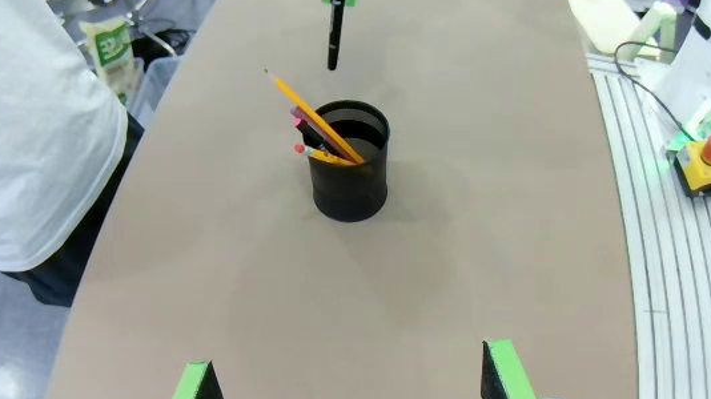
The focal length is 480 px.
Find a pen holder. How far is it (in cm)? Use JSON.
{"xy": [349, 193], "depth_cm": 47.4}
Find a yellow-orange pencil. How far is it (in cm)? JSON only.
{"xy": [310, 152], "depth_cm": 45.2}
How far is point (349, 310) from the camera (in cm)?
46.7
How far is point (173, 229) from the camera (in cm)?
52.3
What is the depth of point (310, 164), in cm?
46.3
